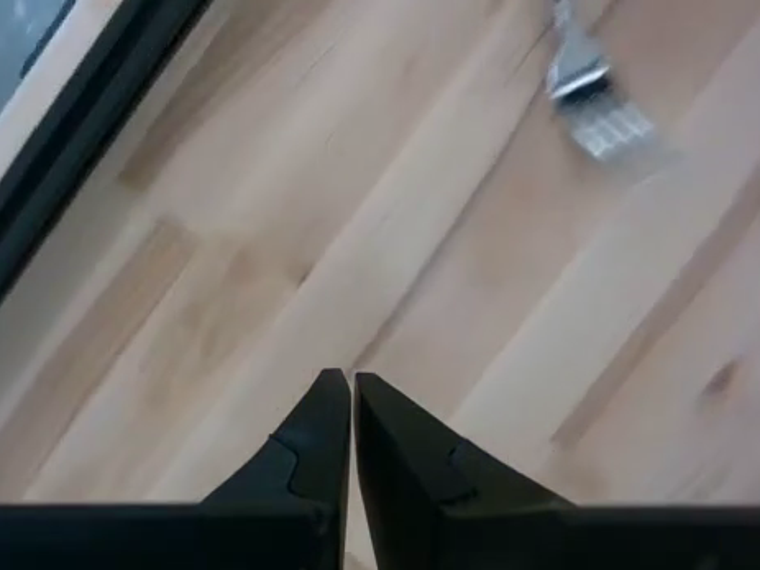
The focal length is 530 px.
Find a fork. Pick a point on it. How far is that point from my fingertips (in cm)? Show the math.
Where the fingertips would meet: pixel (352, 393), depth ≈ 11.0 cm
Fork: pixel (611, 128), depth ≈ 22.4 cm
Ahead = object depth - fingertip depth = 22.4 - 11.0 = 11.4 cm
Right of the fingertips ≈ 12.1 cm
Down from the fingertips ≈ -9.2 cm
Total distance = √(ahead² + right² + down²) = √(11.4² + 12.1² + (-9.2)²) = 19.0 cm
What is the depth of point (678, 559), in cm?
3.6
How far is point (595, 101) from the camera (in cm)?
22.2
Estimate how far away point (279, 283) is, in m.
0.226
